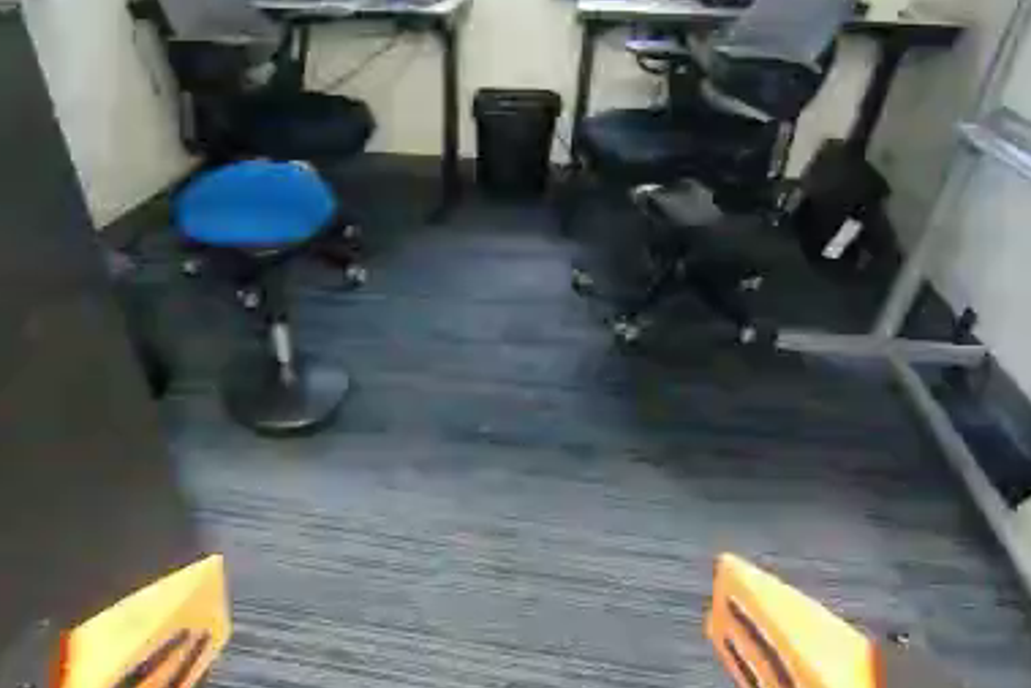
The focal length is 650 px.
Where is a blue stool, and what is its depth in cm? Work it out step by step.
Pixel: (257, 210)
Edges: (244, 163), (318, 427)
Apparent size = sqrt((318 - 244)^2 + (427 - 163)^2) = 274 px
Physical size ≈ 60.7 cm
Distance = focal length * physical size / apparent size = 650 * 60.7 / 274 = 144.0 cm
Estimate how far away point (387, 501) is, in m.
1.430
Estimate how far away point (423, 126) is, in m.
2.991
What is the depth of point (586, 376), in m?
1.803
